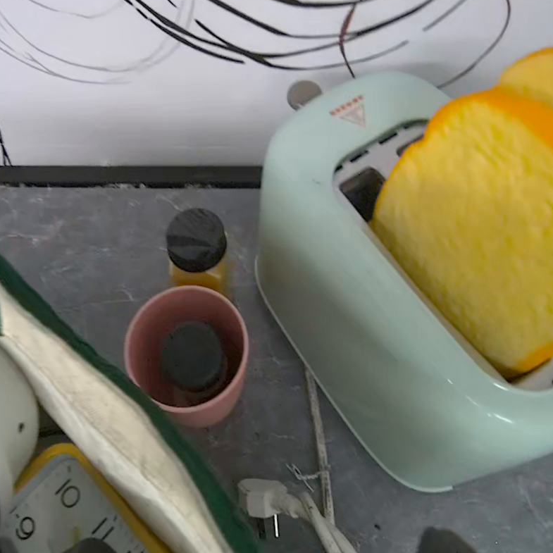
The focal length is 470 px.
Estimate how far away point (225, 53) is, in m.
0.403
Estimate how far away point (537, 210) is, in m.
0.187
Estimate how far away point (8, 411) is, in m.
0.219
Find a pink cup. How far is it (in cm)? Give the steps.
Location: (185, 303)
Endpoints: (143, 304), (239, 396)
Span in pixels = √((239 - 143)² + (396 - 304)²) = 133 px
True span ≈ 8.3 cm
Depth = focal length × true span / span in pixels = 470 × 8.3 / 133 = 29.3 cm
